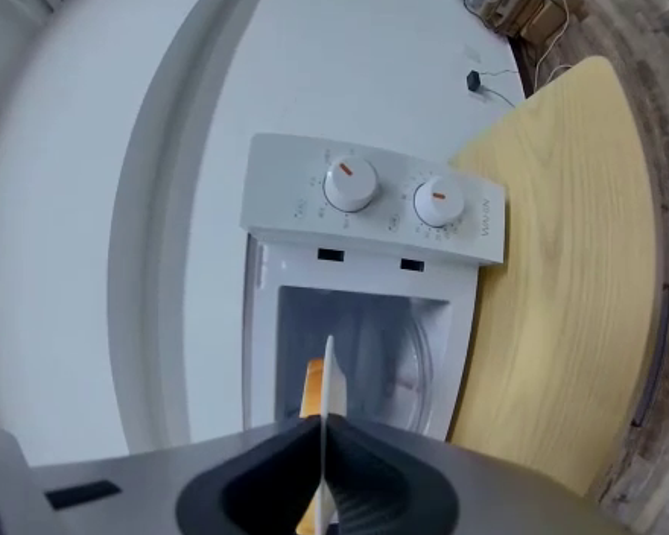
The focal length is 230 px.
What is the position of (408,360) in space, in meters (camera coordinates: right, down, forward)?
(0.107, 0.130, 0.301)

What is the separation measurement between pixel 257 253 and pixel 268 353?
0.09 m

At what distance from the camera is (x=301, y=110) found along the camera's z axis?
27.65 inches

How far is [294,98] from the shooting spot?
0.70 meters

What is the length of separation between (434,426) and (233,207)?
723mm

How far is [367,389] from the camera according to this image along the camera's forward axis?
429mm

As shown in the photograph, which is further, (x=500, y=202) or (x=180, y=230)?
(x=180, y=230)

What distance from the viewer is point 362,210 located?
0.18 meters

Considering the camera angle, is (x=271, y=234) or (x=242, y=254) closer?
(x=271, y=234)

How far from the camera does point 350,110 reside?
714 millimetres

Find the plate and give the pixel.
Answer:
(333, 385)

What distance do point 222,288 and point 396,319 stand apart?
53.0 centimetres

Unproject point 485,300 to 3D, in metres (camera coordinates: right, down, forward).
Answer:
(0.174, 0.033, 0.237)

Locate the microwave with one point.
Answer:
(367, 297)

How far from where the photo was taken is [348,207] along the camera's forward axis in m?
0.18

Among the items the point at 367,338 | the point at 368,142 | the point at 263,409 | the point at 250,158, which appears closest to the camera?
the point at 250,158

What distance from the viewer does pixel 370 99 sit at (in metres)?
0.72

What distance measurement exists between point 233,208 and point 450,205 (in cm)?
64.7

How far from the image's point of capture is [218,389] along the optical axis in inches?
24.86
